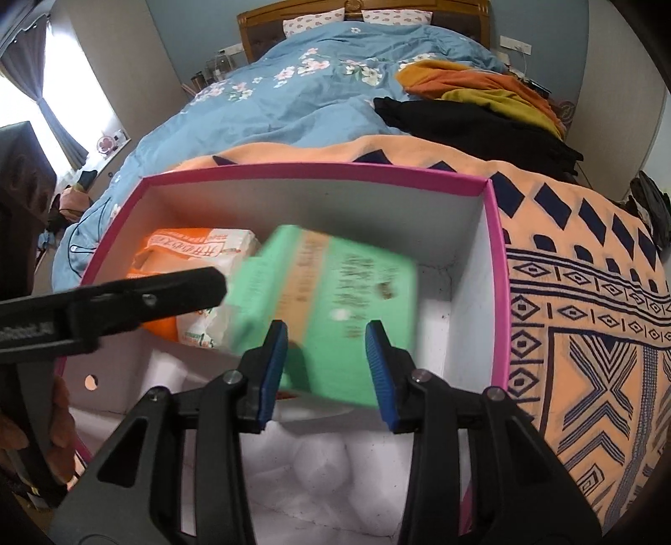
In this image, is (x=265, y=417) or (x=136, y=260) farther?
(x=136, y=260)

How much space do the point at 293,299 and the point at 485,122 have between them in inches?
22.52

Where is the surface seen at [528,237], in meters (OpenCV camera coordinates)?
(0.214, -0.027, 0.209)

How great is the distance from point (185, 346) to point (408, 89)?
2.561 ft

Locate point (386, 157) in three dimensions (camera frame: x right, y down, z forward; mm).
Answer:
(77, -133, 298)

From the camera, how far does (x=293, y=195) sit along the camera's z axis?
17.2 centimetres

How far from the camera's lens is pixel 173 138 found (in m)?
0.66

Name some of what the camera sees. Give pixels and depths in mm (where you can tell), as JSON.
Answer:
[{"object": "blue quilt", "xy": [302, 97], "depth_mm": 644}, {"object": "orange patterned blanket", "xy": [587, 273]}, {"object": "pink container", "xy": [497, 268], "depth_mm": 100}, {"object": "green box", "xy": [331, 306], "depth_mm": 145}]

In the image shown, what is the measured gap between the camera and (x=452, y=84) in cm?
51.0

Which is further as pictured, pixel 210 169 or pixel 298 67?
pixel 298 67

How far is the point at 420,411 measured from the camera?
2.58 inches

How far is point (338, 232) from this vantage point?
0.19 metres

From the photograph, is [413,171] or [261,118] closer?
[413,171]

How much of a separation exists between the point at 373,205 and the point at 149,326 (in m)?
0.20

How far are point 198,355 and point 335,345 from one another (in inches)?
5.79

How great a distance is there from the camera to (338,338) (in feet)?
0.45

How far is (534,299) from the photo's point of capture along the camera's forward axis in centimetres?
17.4

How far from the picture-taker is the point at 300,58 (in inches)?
35.92
